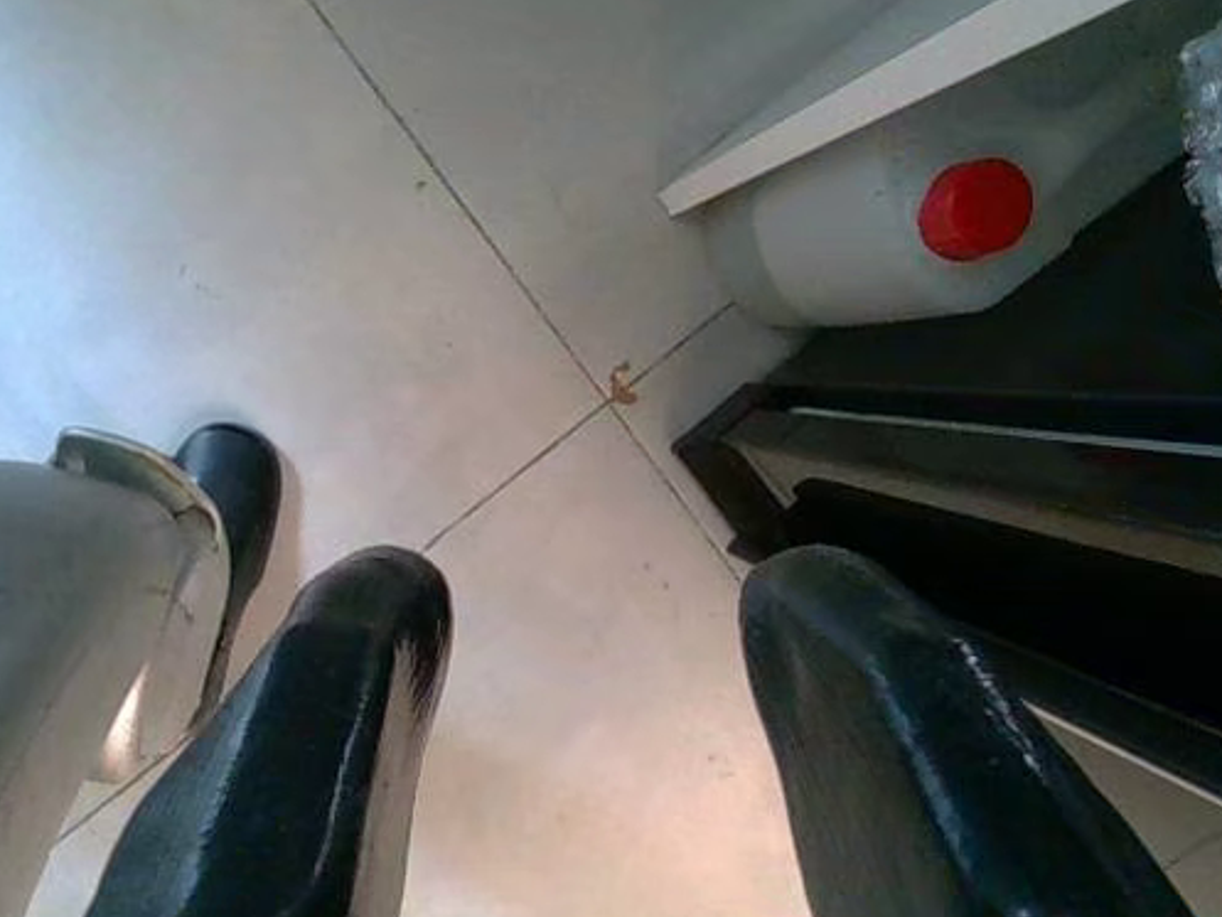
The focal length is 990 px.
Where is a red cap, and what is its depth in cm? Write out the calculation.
Position in the image: (979, 205)
Edge pixels: (960, 163), (990, 254)
Span in pixels = √((990 − 960)² + (254 − 163)²) = 96 px
Real span ≈ 4.3 cm
Distance = focal length × real span ÷ span in pixels = 990 × 4.3 ÷ 96 = 44.3 cm
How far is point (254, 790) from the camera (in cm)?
6.1
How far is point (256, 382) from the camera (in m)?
0.62
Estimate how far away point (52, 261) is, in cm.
58.7
